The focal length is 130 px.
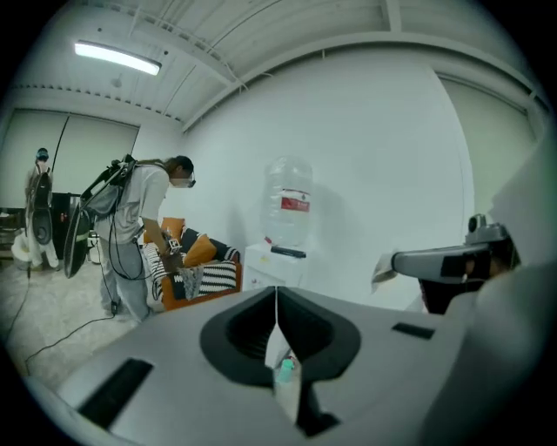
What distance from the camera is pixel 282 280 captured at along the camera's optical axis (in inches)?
23.27

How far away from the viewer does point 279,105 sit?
39.88 inches

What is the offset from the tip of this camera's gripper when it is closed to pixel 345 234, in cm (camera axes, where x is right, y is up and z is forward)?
(38.6, -1.1, 61.8)

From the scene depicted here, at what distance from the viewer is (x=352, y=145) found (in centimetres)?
70.5

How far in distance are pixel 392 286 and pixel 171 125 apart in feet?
13.480

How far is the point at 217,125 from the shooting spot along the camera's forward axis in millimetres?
1602

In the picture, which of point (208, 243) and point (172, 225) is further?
point (172, 225)

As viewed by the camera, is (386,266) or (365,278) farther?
(365,278)

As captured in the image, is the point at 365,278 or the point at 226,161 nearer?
the point at 365,278

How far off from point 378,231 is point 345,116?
80.9cm

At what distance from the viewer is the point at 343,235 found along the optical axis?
0.736 m

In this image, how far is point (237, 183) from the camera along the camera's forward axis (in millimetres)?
1260

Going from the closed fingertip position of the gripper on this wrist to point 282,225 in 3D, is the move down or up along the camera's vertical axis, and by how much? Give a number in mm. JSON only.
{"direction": "up", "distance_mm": 47}

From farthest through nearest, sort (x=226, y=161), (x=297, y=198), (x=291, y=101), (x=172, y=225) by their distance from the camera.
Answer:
(x=172, y=225) > (x=226, y=161) > (x=291, y=101) > (x=297, y=198)

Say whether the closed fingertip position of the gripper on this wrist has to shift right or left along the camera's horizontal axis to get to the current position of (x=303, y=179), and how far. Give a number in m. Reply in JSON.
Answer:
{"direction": "right", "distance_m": 0.115}

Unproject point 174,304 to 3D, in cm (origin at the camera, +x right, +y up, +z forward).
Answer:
(-70.7, -54.5, 66.8)

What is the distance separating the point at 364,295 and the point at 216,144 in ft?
7.347

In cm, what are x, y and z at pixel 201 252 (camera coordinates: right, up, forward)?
(-69.6, -25.4, 106.9)

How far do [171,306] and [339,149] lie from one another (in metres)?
1.537

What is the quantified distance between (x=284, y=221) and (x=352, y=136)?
72.5cm

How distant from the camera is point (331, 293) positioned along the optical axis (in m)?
0.753

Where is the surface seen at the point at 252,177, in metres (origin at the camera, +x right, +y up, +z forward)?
(-0.240, 0.425, 1.149)

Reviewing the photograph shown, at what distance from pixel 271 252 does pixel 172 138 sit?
10.817ft

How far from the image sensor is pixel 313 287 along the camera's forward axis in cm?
81.7

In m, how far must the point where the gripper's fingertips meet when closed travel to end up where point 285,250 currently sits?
0.522

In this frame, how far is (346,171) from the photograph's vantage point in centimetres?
73.0

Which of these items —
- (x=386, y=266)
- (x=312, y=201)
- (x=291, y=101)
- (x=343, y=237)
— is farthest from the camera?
(x=291, y=101)
